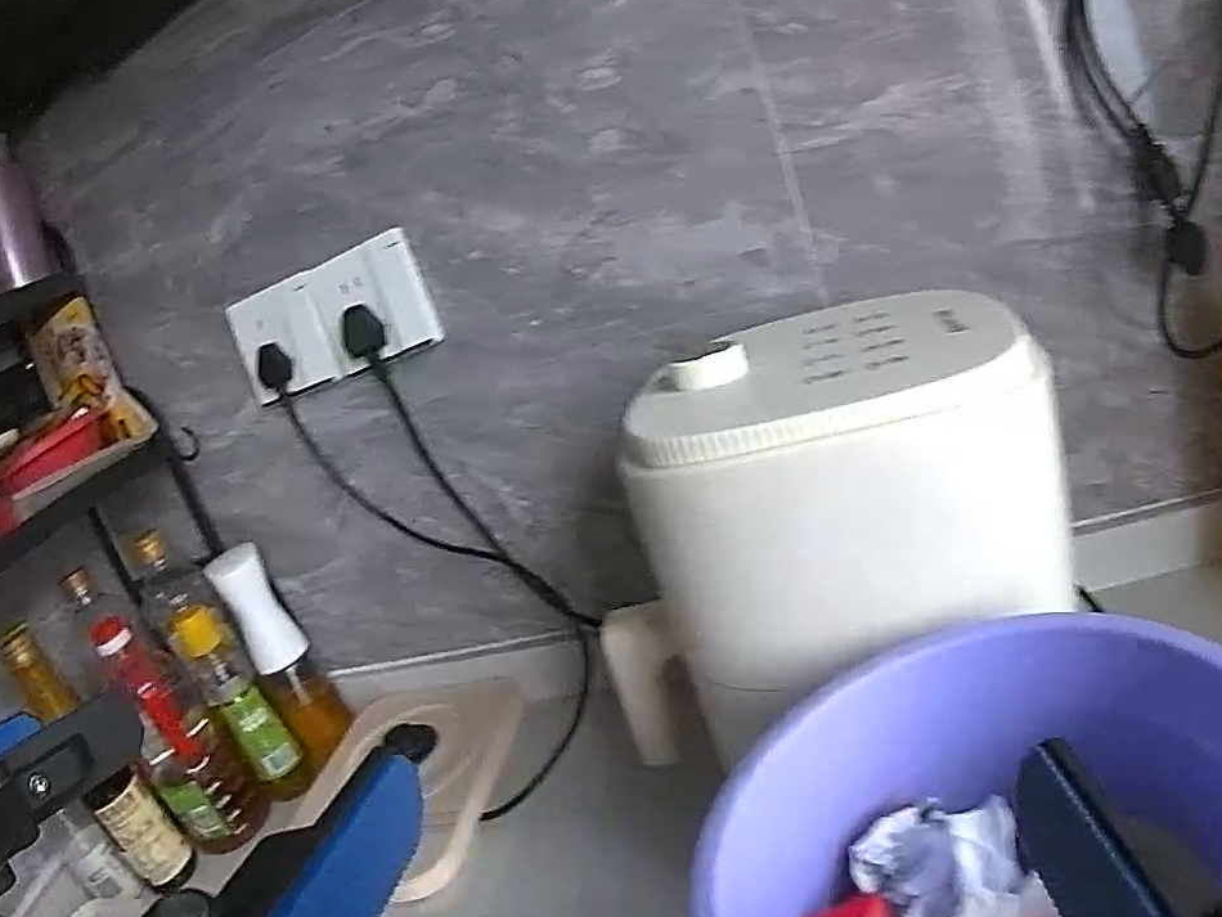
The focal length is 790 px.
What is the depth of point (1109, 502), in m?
0.53
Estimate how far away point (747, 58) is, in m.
0.43
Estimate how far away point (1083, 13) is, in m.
0.39
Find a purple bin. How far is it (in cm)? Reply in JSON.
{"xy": [1205, 713], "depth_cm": 23.1}
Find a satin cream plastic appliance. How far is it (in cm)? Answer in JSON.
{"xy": [845, 520], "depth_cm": 30.5}
